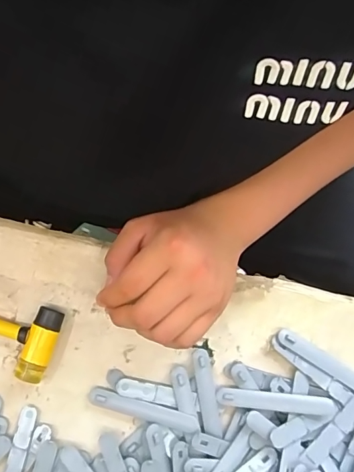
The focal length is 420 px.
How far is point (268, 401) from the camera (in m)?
0.362
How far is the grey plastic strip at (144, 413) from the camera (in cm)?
36.5
